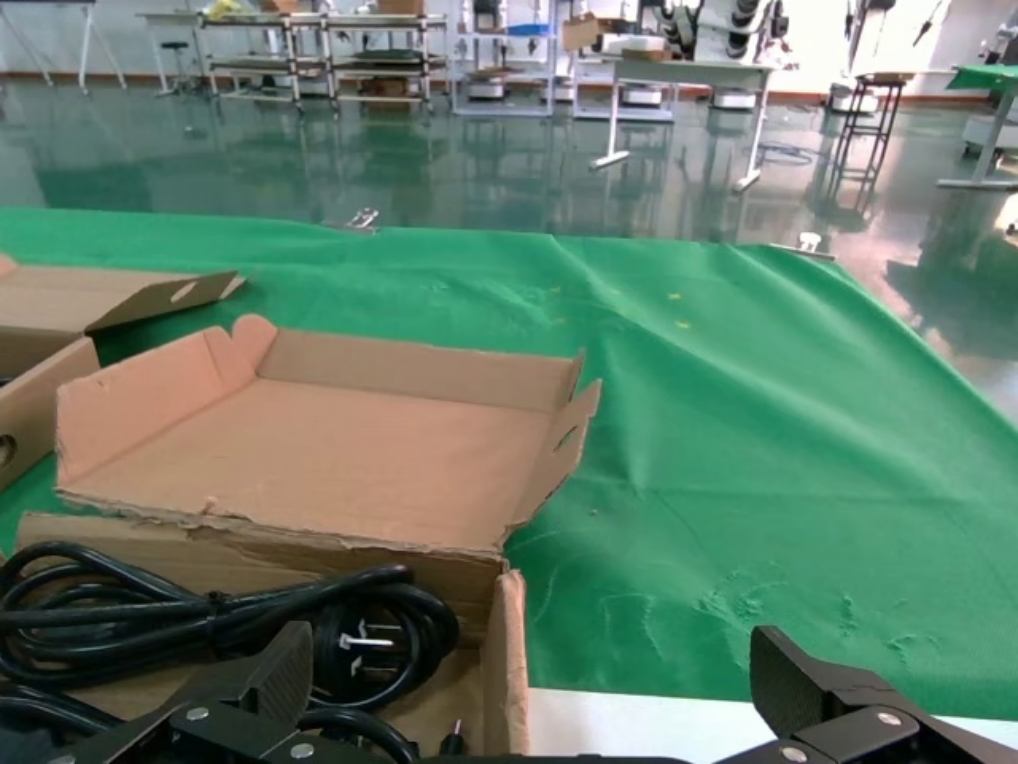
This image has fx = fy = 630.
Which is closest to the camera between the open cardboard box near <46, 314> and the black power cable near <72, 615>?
the black power cable

